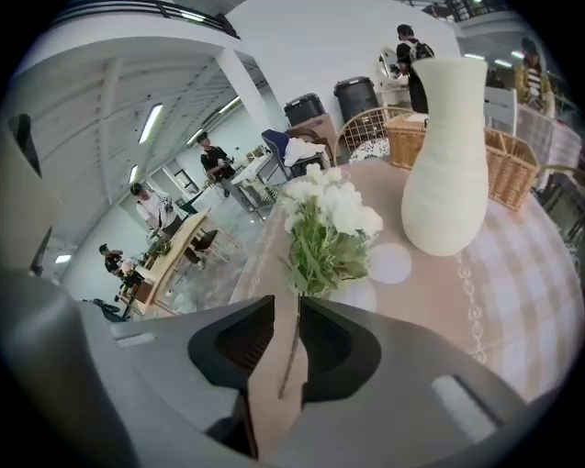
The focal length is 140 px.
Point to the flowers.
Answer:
[327,224]

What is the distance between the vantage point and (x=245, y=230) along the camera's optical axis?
237.3 centimetres

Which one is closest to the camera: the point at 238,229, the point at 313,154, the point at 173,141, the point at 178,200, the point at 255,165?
the point at 313,154

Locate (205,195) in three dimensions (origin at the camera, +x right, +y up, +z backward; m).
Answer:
(-2.637, 1.171, -3.684)

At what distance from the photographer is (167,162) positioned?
14.988 feet

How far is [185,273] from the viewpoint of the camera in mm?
2384

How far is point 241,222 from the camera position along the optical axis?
262.1 cm

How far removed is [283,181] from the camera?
2.280 m

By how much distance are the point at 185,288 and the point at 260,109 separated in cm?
327.5

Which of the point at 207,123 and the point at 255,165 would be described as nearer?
the point at 255,165

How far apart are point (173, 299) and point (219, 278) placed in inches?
53.86

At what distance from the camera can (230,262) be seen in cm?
200.0

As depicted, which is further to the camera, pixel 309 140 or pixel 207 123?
pixel 207 123

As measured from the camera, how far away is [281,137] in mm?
1311

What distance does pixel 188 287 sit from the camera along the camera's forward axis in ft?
6.754

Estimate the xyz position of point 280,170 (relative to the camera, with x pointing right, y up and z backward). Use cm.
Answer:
(-19.2, 103.6, -211.5)

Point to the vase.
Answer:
[444, 154]

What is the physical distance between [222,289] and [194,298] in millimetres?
676

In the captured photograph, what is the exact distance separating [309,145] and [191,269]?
2970mm
